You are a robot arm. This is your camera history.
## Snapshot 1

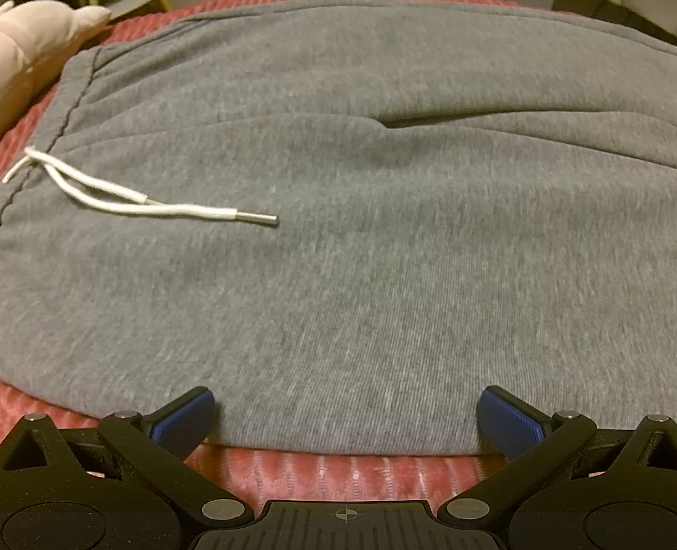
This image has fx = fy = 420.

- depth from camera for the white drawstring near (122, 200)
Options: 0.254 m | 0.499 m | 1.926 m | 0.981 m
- 0.254 m
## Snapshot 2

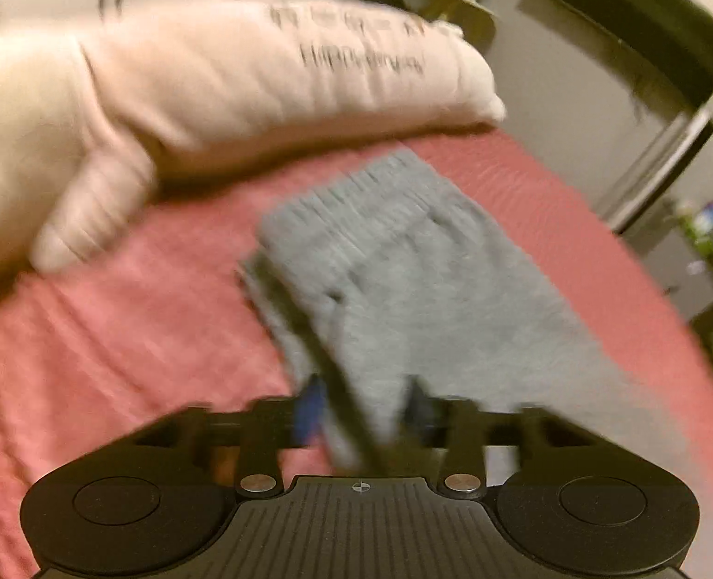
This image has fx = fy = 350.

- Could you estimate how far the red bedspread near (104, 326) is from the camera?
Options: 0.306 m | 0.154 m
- 0.154 m
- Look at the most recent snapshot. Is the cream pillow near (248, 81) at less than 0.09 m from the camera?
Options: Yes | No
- No
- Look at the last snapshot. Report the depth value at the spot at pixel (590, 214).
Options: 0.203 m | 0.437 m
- 0.437 m
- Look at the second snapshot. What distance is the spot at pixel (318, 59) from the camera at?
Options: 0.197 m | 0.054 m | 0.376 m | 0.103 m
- 0.197 m
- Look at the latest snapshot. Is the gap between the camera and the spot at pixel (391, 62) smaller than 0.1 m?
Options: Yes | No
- No
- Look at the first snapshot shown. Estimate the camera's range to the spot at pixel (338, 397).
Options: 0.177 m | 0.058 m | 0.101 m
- 0.177 m
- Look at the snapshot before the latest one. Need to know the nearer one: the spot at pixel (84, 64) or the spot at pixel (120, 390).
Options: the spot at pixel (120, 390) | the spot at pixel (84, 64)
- the spot at pixel (120, 390)
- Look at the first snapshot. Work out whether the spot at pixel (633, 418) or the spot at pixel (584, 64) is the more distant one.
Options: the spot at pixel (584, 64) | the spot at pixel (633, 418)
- the spot at pixel (584, 64)
